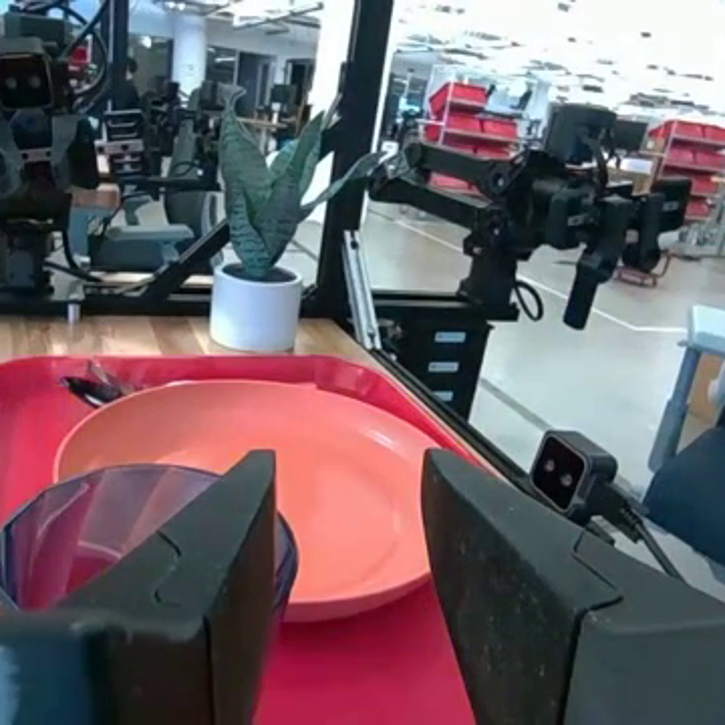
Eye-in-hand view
The arm's lateral step to align the jaws with the plate near column 188, row 423 is 3.7 inches left.
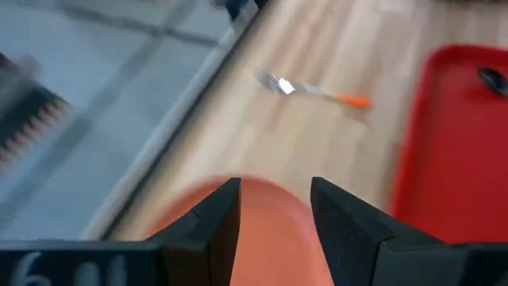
The arm's lateral step to align the jaws with the tray near column 450, row 195 is 9.7 inches right.
